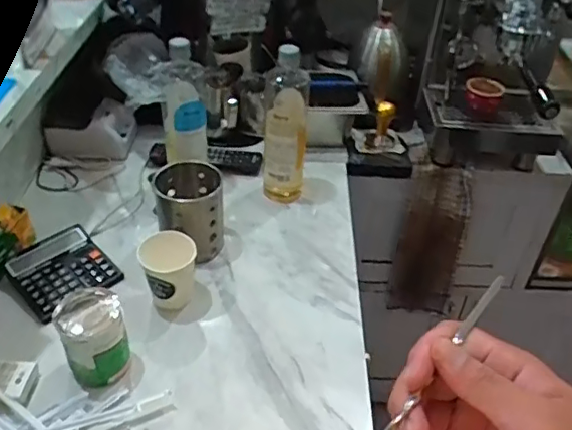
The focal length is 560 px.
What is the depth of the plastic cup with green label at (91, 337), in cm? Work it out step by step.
Edges: (78, 290), (114, 382)
Actual size ≈ 12.0 cm
Apparent size = sqrt((114 - 78)^2 + (382 - 290)^2) = 99 px
Distance = focal length * actual size / apparent size = 560 * 12.0 / 99 = 67.9 cm
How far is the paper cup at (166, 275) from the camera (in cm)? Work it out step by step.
Edges: (166, 230), (166, 310)
Actual size ≈ 11.0 cm
Apparent size = 310 - 230 = 80 px
Distance = focal length * actual size / apparent size = 560 * 11.0 / 80 = 77.0 cm
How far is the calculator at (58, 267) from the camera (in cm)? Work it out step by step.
Edges: (20, 295), (101, 249)
Actual size ≈ 13.6 cm
Apparent size = sqrt((101 - 20)^2 + (295 - 249)^2) = 93 px
Distance = focal length * actual size / apparent size = 560 * 13.6 / 93 = 81.9 cm
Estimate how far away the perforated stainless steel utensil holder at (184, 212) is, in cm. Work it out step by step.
Edges: (196, 160), (196, 264)
Actual size ≈ 15.8 cm
Apparent size = 264 - 160 = 104 px
Distance = focal length * actual size / apparent size = 560 * 15.8 / 104 = 85.1 cm
